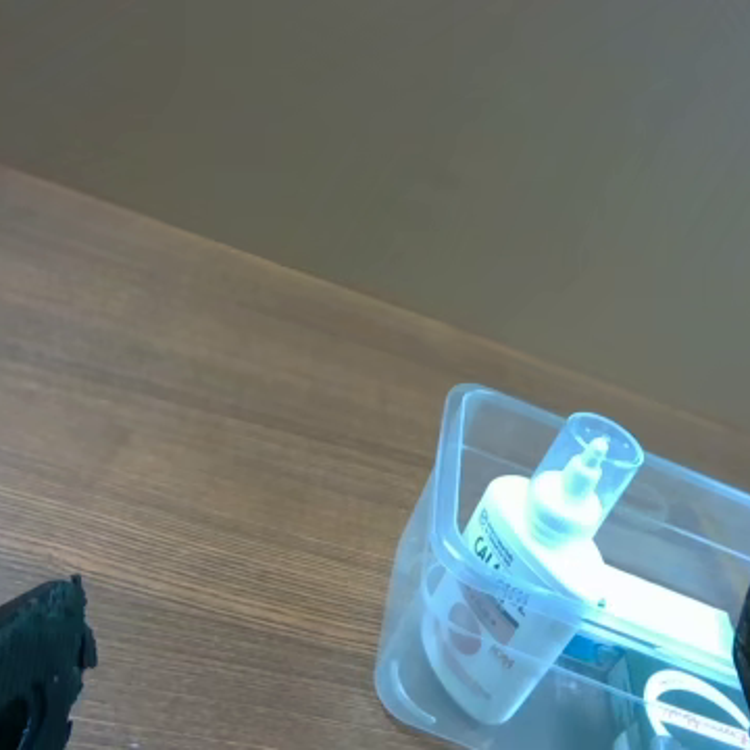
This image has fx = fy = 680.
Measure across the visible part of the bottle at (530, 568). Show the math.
Actual span: about 12.2 cm
Opposite edges: (456, 698), (614, 424)
Span in the image = sqrt((614 - 456)^2 + (698 - 424)^2) = 316 px
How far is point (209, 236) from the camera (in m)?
0.591
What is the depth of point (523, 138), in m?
0.554
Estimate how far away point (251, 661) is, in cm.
27.3
